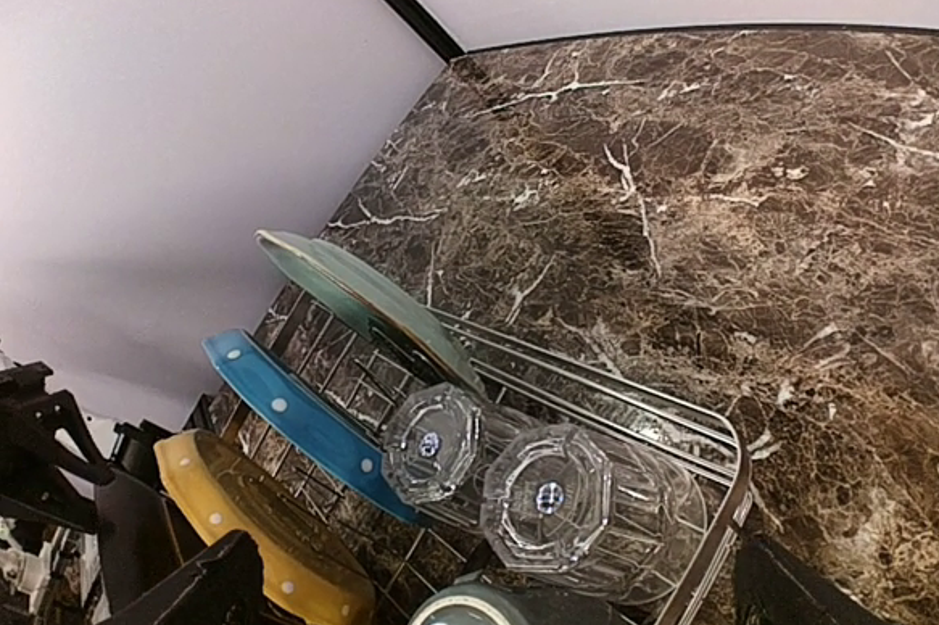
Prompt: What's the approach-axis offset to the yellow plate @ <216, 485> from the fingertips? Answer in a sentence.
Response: The yellow plate @ <216, 485> lies ahead of the gripper tips, along the gripper axis, by 0.144 m.

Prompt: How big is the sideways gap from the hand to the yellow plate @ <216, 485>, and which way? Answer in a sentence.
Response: The lateral move that lines the hand up with the yellow plate @ <216, 485> is 0.166 m to the left.

